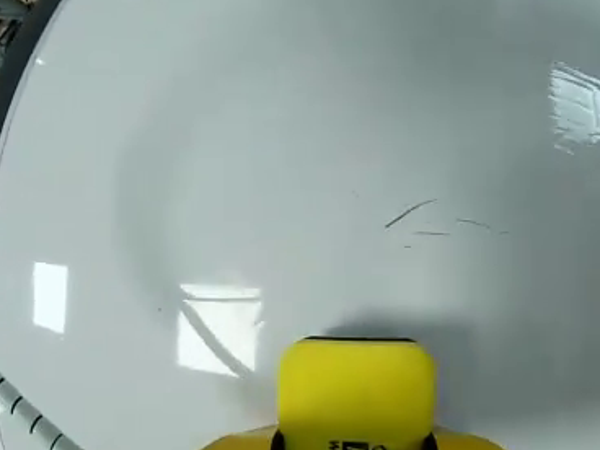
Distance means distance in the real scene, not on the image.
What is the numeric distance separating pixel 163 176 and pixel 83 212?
6.3cm

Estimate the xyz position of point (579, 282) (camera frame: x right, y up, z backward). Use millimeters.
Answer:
(125, -21, -116)

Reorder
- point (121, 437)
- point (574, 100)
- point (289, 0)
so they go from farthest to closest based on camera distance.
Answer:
point (289, 0) > point (121, 437) > point (574, 100)

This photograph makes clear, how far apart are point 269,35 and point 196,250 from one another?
0.396ft

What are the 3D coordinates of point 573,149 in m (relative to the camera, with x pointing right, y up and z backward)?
(0.129, 0.044, -0.127)

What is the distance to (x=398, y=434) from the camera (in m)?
0.084

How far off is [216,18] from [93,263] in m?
0.159

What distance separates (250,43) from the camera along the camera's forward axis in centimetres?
17.2

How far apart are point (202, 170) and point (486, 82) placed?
14.4 cm

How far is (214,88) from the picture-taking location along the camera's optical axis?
17.1 centimetres

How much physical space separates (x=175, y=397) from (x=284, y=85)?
0.161 m

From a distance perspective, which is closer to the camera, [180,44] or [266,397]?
[266,397]

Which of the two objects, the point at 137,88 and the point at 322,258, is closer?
the point at 322,258

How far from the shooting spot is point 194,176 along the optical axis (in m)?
0.163

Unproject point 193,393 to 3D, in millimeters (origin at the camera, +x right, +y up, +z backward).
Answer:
(-54, -78, -145)

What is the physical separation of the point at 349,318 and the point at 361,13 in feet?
0.520

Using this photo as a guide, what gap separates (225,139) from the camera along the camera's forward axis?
0.163 meters

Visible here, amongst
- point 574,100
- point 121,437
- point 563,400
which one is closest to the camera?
point 563,400

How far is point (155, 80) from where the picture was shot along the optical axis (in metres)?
0.182

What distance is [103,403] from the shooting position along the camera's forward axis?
157 millimetres

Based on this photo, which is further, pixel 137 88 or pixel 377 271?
pixel 137 88

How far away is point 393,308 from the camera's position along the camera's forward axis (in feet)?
0.436

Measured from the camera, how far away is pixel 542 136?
0.430 ft
